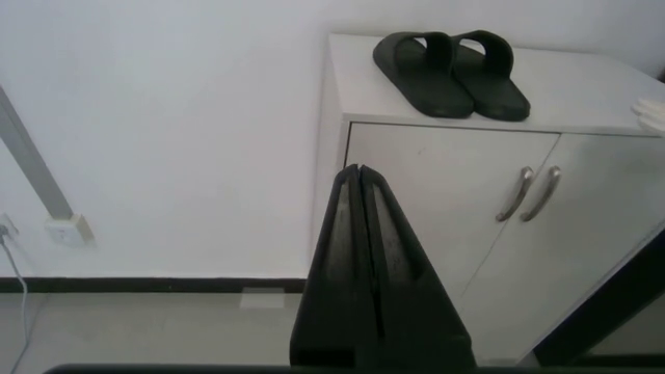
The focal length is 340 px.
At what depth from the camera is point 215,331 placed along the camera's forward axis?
849mm

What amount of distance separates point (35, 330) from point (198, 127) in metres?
0.686

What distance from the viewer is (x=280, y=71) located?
1.838 feet

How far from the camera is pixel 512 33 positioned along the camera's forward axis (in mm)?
562

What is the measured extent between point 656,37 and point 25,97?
3.581 feet

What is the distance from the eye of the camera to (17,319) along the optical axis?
82.1 cm

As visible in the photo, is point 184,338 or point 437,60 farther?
point 184,338

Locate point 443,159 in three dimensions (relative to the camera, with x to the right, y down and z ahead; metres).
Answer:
(0.121, -0.033, 0.362)

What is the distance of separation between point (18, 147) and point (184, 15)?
1.306ft

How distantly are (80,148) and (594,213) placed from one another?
2.761ft

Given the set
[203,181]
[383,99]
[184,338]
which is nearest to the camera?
[383,99]

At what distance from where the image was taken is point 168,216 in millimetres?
739

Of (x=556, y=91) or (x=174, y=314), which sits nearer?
(x=556, y=91)

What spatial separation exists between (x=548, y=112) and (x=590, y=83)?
169 millimetres

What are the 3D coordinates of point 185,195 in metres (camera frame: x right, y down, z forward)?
(-0.304, 0.011, 0.706)

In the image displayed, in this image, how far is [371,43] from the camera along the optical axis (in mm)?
500

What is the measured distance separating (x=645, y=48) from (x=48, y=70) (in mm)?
1024

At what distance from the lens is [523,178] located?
1.270ft

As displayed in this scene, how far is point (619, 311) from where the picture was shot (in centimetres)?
65.3

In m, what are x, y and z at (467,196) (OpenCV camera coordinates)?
(0.164, 0.008, 0.405)

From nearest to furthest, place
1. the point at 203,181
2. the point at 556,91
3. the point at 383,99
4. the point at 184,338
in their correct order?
the point at 383,99
the point at 556,91
the point at 203,181
the point at 184,338

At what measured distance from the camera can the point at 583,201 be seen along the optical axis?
1.405 ft

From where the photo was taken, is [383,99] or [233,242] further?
[233,242]
